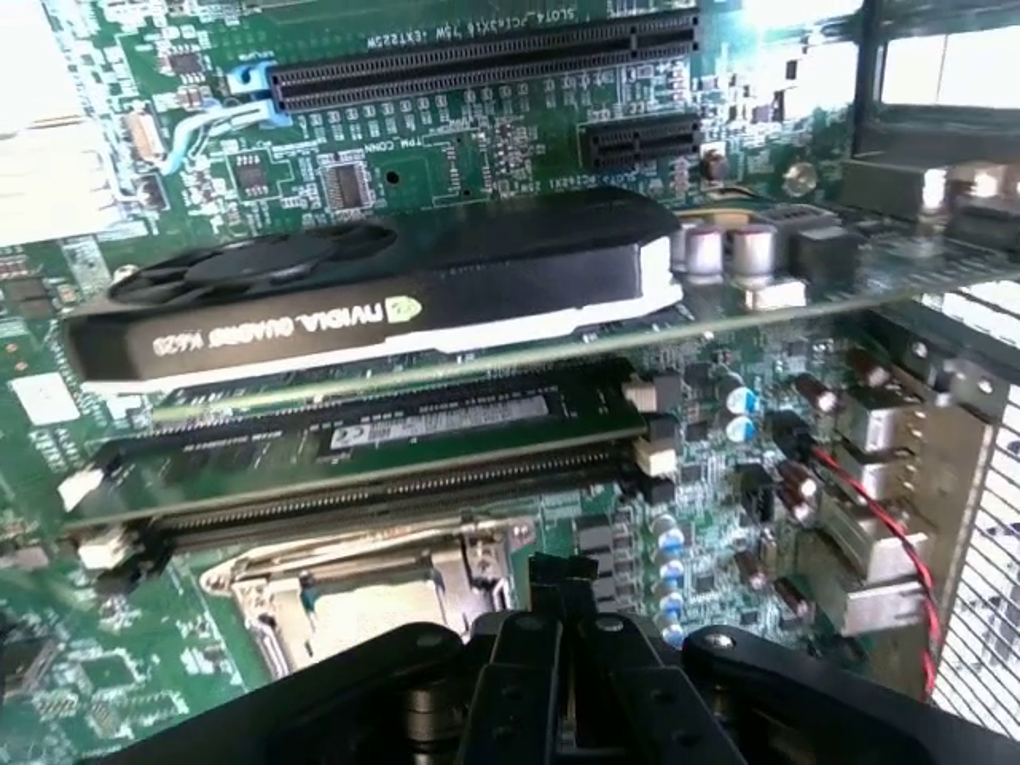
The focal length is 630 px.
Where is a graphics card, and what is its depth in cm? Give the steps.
Position in the image: (384, 287)
Edges: (63, 340), (669, 244)
Size in pixels = √((669 − 63)² + (340 − 244)²) = 614 px
Real size ≈ 8.8 cm
Distance = focal length × real size / size in pixels = 630 × 8.8 / 614 = 9.0 cm
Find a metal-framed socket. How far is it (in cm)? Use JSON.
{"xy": [273, 598], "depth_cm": 19.0}
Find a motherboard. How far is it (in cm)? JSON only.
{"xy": [480, 129], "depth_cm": 14.4}
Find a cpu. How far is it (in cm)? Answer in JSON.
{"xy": [375, 612], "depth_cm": 19.4}
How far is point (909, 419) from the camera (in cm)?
17.3
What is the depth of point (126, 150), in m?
0.138
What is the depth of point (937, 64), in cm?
12.8
